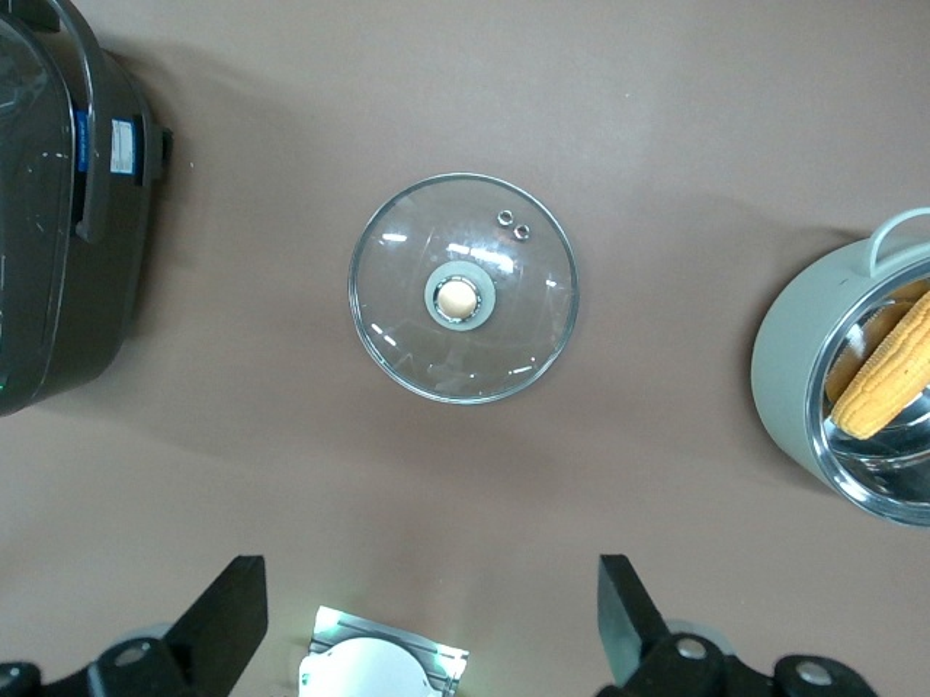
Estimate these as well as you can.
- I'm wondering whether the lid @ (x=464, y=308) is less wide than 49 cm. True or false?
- true
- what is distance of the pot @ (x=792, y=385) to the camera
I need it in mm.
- I'd estimate 485 mm.
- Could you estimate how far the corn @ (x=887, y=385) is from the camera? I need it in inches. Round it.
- 20 in or so.
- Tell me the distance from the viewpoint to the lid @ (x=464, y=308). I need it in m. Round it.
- About 0.54 m.
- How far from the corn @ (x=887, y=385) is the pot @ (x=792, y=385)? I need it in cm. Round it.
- roughly 10 cm
